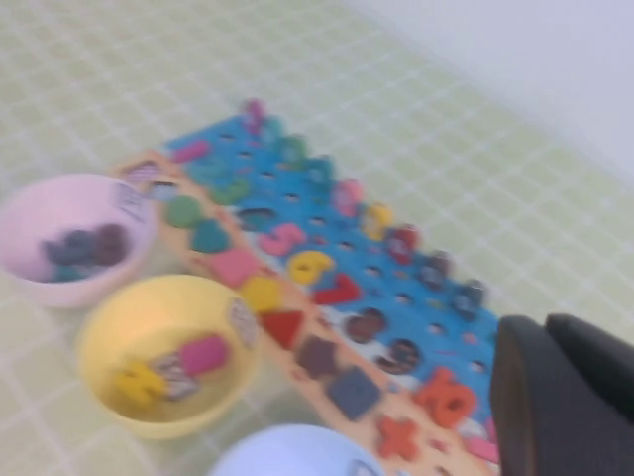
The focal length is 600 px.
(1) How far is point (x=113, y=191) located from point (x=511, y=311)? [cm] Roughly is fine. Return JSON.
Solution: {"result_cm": 35}
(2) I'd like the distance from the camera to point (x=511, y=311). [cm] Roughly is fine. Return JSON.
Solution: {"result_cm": 51}
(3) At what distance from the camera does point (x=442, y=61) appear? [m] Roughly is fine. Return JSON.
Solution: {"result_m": 0.78}
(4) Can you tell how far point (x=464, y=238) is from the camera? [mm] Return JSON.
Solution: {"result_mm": 563}
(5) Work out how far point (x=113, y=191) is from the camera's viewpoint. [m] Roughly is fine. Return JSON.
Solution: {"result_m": 0.51}
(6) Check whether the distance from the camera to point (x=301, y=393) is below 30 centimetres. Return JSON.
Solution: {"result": false}
